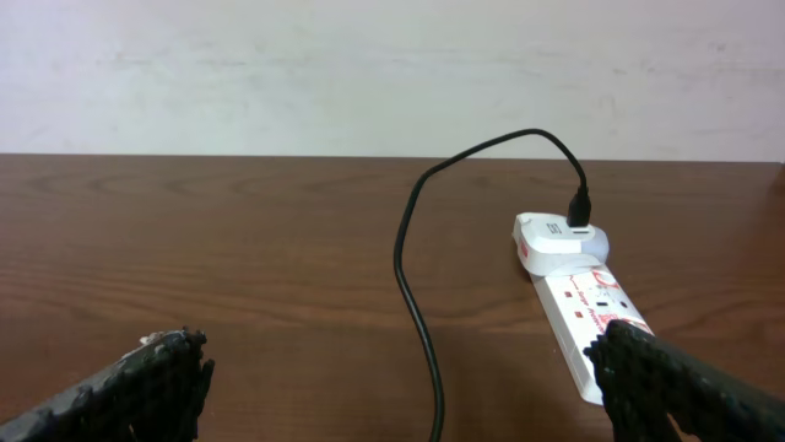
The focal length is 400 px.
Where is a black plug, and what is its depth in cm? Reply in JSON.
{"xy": [579, 213], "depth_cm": 33.9}
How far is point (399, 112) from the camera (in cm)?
59.0
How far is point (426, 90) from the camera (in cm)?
57.1
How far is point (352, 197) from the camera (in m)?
0.508
